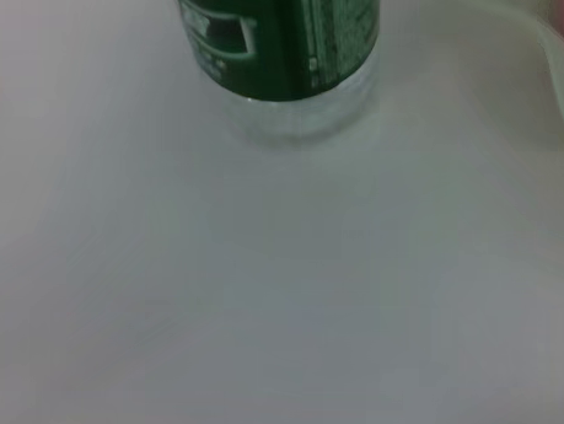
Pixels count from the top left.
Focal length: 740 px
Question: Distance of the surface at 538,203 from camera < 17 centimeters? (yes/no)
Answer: no

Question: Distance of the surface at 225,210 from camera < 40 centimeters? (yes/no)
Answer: yes

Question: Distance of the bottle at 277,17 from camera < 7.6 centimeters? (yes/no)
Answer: no

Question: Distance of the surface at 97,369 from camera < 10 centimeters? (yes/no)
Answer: no

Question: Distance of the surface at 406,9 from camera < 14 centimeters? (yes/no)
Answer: no

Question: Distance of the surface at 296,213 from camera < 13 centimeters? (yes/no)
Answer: no

